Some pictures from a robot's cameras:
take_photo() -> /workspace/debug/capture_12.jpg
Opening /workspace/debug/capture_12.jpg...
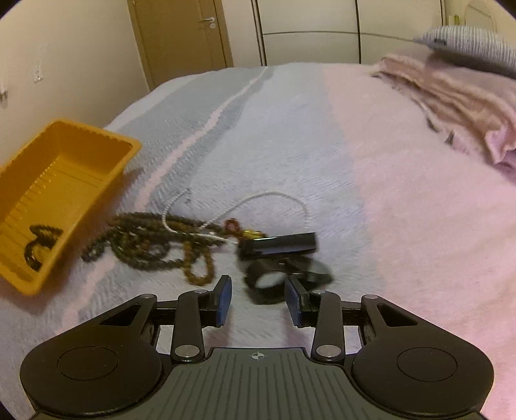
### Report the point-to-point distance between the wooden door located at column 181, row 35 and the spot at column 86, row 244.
231.1 centimetres

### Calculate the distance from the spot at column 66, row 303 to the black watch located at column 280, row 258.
21.5 centimetres

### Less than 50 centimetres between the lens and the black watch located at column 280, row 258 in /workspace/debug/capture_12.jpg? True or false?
true

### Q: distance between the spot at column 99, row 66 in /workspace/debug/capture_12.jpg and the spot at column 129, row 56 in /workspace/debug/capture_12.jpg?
45.9 centimetres

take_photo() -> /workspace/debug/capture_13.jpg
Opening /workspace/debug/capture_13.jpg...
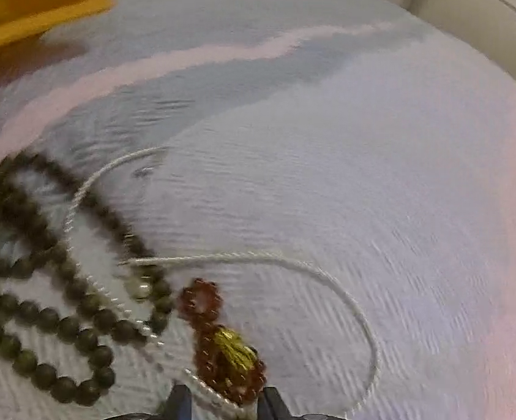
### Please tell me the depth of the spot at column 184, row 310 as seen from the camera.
17.8 centimetres

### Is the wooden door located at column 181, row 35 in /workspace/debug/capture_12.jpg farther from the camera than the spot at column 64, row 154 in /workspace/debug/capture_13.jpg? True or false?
true

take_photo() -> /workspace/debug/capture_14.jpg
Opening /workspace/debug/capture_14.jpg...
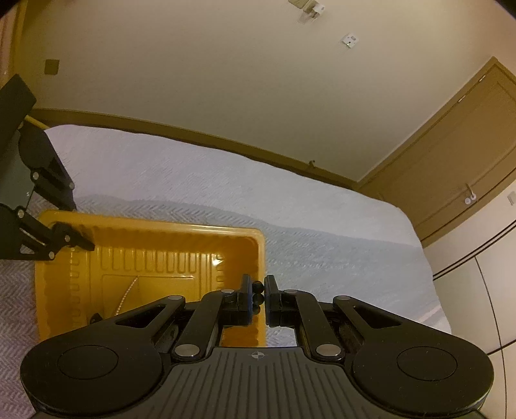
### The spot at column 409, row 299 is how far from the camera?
66.8 centimetres

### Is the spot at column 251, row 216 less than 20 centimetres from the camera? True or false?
false

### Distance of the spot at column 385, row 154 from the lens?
201.4 centimetres

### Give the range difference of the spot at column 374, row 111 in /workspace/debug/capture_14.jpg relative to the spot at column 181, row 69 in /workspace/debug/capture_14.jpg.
47.7 centimetres

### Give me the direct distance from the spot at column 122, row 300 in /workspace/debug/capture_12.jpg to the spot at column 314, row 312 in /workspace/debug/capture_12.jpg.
16.6 centimetres

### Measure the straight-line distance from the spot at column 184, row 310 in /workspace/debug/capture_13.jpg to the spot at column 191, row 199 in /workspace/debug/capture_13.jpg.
5.7 centimetres

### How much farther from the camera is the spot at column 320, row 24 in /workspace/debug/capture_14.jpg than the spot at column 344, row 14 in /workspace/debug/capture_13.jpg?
19.3 centimetres

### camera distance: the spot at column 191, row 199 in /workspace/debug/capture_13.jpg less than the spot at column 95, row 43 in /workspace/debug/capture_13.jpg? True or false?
true

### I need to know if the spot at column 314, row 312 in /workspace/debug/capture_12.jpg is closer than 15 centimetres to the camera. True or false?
true

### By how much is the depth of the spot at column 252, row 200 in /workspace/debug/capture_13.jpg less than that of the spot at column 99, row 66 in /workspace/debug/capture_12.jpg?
109.1 centimetres

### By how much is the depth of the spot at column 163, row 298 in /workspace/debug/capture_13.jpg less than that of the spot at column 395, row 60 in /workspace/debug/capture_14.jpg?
91.9 centimetres

